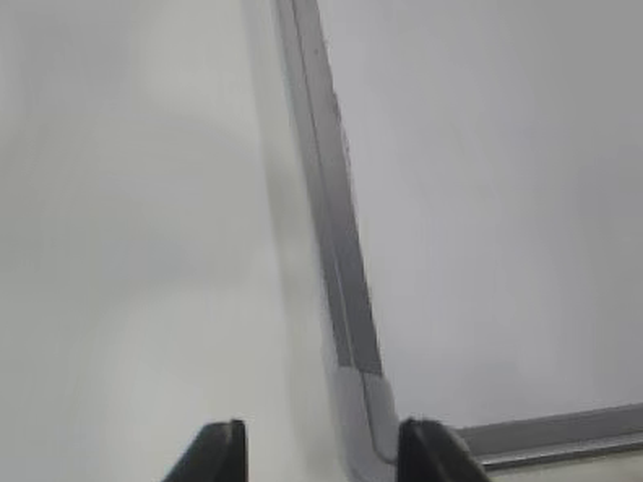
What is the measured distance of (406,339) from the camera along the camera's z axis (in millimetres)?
340

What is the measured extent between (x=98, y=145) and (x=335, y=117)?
0.364ft

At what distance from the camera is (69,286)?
1.130 ft

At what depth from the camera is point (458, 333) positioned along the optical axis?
1.121 feet

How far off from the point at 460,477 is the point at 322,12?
1.101ft

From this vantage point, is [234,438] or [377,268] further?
[377,268]

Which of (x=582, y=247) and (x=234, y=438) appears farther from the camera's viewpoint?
(x=582, y=247)

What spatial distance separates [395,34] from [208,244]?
0.140 meters

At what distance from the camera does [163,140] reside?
1.222 feet

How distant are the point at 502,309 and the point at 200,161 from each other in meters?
0.151

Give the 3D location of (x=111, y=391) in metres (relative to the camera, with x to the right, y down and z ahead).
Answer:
(-0.087, 0.063, 0.329)

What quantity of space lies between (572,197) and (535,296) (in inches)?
2.04

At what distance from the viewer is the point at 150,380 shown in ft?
1.086

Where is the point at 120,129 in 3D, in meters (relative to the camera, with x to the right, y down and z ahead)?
(-0.094, -0.052, 0.374)

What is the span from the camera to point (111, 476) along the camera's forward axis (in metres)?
0.317

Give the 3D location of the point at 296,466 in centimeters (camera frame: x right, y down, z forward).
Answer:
(-1.0, 9.1, 31.9)

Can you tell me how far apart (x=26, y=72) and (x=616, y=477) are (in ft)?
1.055

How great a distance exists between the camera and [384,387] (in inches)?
13.08

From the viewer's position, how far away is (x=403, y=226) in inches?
14.13

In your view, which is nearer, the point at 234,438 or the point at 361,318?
the point at 234,438

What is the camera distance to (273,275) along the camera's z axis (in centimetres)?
34.9
